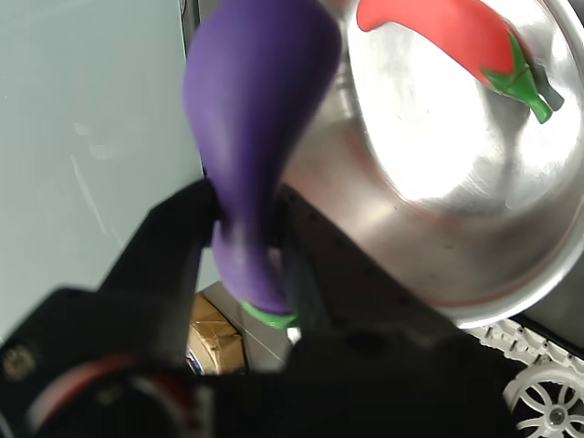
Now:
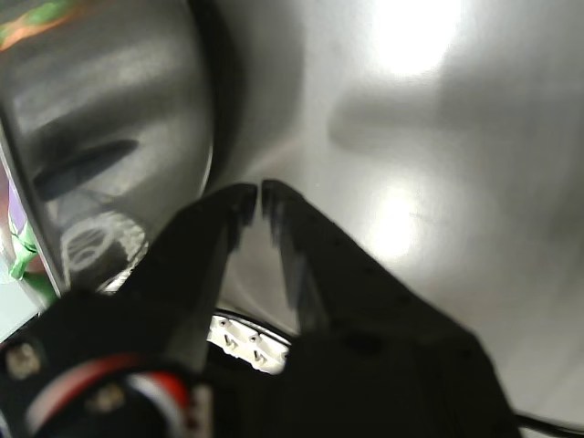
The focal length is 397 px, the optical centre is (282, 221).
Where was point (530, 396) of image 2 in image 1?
out of view
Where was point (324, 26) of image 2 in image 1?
out of view
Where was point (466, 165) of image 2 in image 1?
out of view
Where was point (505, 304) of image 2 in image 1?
out of view
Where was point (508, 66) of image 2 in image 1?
out of view
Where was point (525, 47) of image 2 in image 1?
out of view
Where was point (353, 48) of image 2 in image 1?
out of view
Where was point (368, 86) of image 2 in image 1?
out of view
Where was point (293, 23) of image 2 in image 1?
out of view
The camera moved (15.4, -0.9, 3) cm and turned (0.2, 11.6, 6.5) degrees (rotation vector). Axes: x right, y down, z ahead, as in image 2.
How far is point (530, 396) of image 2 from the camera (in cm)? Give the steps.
Same point in image 1: out of view, so can't triangulate
Depth ≈ 14.9 cm
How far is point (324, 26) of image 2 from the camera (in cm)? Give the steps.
Same point in image 1: out of view, so can't triangulate
Depth ≈ 12.2 cm
